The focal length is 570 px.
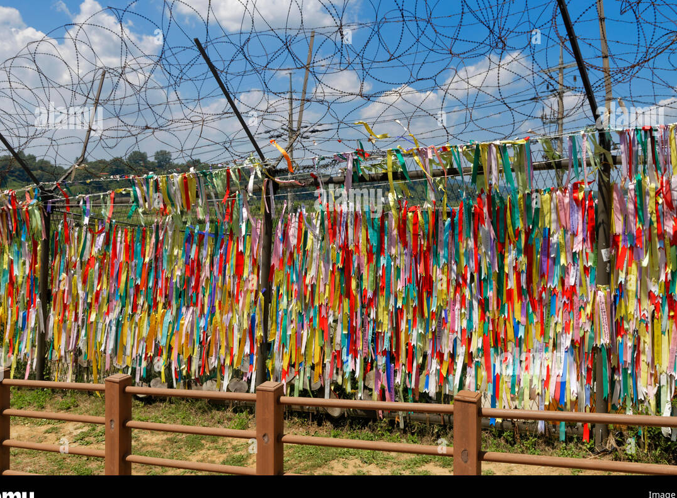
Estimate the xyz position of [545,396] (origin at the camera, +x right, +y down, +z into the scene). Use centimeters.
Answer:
(146, 104, 403)

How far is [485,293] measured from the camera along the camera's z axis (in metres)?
4.15

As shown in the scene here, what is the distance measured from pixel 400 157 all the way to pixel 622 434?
252 cm

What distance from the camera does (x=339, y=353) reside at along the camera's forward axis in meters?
4.65

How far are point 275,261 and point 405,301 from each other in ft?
3.91

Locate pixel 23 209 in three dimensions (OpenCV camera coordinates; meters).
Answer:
(-3.41, -0.43, 6.21)

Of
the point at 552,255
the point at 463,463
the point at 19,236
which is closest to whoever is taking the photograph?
the point at 463,463

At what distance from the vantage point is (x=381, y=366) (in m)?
4.50

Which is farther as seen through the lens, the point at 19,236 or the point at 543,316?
the point at 19,236

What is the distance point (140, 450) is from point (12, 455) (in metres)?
1.03

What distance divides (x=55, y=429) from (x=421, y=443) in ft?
10.5

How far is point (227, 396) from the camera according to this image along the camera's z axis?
10.3ft

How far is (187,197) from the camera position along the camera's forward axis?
519 centimetres

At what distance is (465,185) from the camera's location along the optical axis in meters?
4.22

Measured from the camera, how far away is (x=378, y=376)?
4511 mm

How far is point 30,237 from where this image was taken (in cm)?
621

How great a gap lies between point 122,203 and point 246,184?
56.2 inches

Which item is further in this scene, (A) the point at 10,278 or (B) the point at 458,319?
(A) the point at 10,278

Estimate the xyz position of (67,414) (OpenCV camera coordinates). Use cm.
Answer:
(-164, 100, 352)

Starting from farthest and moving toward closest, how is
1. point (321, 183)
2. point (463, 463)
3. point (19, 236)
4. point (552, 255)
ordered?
point (19, 236), point (321, 183), point (552, 255), point (463, 463)

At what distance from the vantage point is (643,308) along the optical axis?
375 centimetres

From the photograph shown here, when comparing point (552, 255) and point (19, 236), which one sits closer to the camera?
point (552, 255)

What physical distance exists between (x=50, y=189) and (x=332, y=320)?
3.51 m
